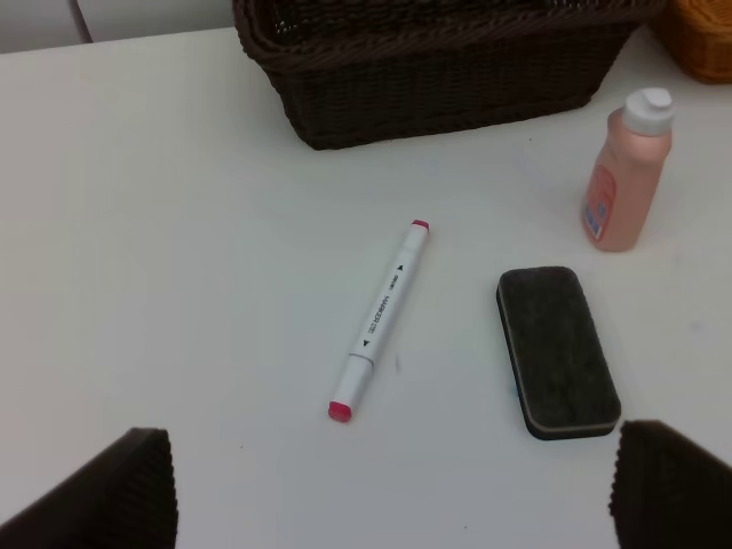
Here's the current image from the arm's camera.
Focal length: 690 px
- TCP to the marker at pixel [378, 319] along tool axis: 11.9 in
- TCP to the pink bottle at pixel [625, 175] along tool axis: 12.6 in
- TCP to the dark basket at pixel [434, 62] along tool axis: 16.1 in
- fingertip aim correction toward the dark basket at pixel [434, 62]: right 1.7 in, then up 0.9 in
